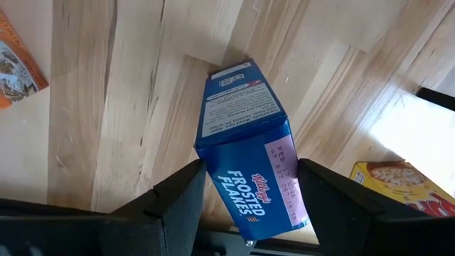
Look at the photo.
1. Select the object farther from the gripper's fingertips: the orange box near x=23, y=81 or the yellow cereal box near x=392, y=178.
the yellow cereal box
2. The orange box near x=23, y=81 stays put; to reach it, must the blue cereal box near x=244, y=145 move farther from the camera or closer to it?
farther
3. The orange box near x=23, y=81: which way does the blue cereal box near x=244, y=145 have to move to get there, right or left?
left
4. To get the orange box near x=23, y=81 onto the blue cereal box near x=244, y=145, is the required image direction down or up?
down
